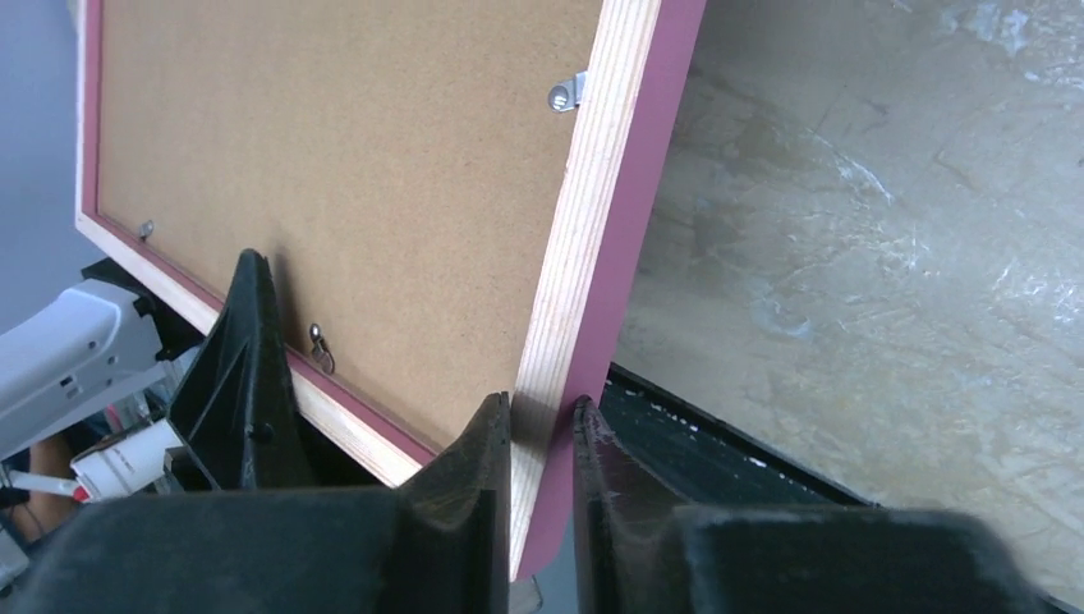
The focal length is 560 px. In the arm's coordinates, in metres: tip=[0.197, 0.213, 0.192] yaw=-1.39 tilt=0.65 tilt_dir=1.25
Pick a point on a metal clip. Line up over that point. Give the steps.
Metal clip: at (321, 354)
Going straight down, the gripper lands at: (741, 224)
Gap right in the image ≈ -0.114 m
Gap up in the image ≈ -0.029 m
Image right, in the arm's axes = (cos(yaw), sin(yaw)) = (cos(-1.39), sin(-1.39)) = (0.180, -0.984)
Image up, in the arm's axes = (-sin(yaw), cos(yaw)) = (0.984, 0.180)
Move = gap right × image right + gap up × image up = -0.114 × (0.180, -0.984) + (-0.029) × (0.984, 0.180) = (-0.049, 0.107) m
Target = tip + move = (0.197, 0.213) + (-0.049, 0.107) = (0.148, 0.320) m
Distance to move = √((-0.049)² + 0.107²) = 0.118 m
Lined up already (within 0.02 m)? 0.118 ≥ 0.02, so no
